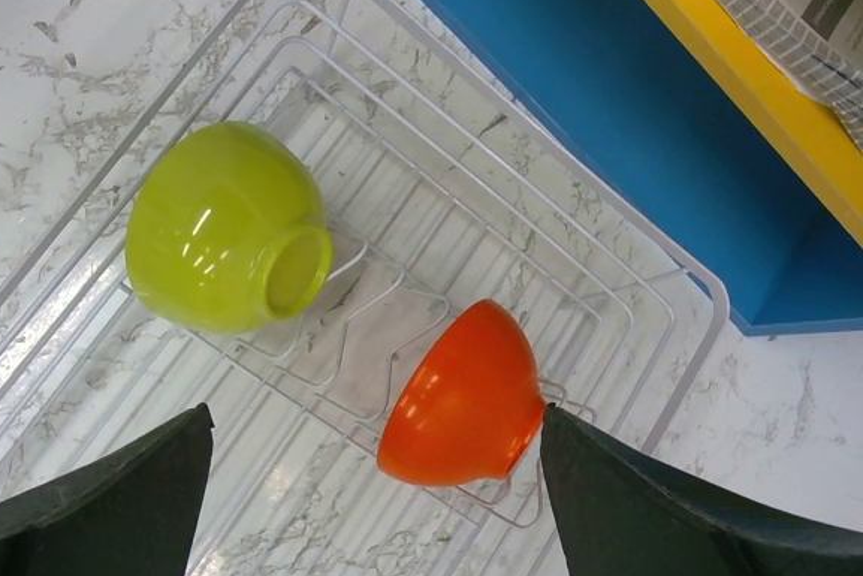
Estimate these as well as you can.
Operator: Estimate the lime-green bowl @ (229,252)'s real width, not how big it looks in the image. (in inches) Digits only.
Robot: 3.8
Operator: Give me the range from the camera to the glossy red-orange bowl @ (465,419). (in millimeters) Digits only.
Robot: 282
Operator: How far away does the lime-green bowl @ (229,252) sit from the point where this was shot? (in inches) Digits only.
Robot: 10.3
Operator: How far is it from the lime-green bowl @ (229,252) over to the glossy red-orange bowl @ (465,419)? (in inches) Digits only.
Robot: 5.3
